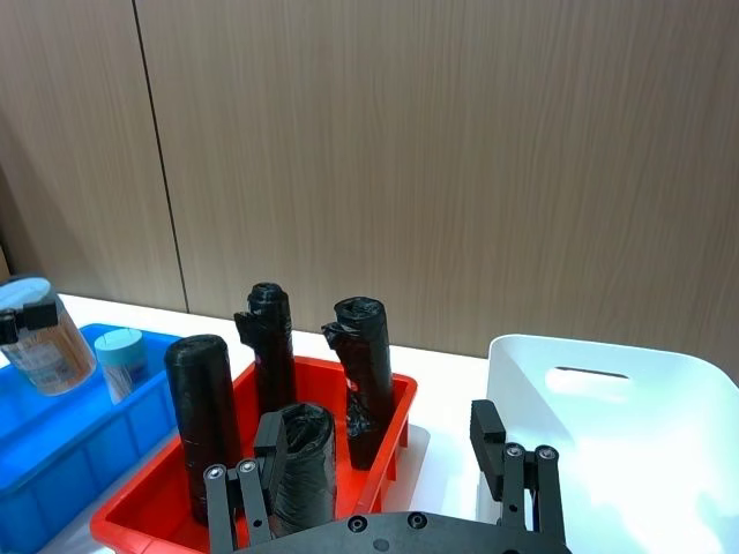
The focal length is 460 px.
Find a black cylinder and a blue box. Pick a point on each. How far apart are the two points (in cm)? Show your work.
Black cylinder: pixel (199, 368), depth ≈ 32.6 cm
Blue box: pixel (71, 443), depth ≈ 36.6 cm
Gap in the image plane ≈ 13.9 cm
Depth gap = 36.6 - 32.6 = 4.0 cm
Distance = √(gap in the image plane² + depth gap²) = √(13.9² + 4.0²) = 14.5 cm
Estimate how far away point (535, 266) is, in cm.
56.2
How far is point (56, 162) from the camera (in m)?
0.722
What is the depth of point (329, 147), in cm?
58.5
